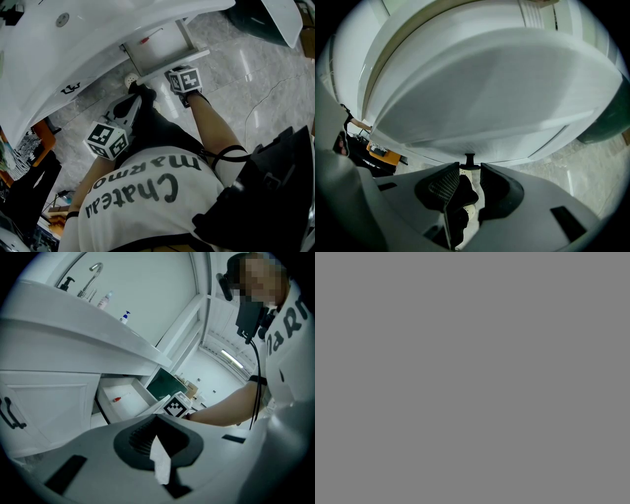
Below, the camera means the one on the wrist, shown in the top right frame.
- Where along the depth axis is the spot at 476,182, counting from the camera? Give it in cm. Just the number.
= 55.5
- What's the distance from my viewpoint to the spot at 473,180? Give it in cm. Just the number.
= 56.0
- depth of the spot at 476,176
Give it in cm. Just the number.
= 57.5
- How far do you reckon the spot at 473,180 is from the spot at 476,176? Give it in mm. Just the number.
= 41
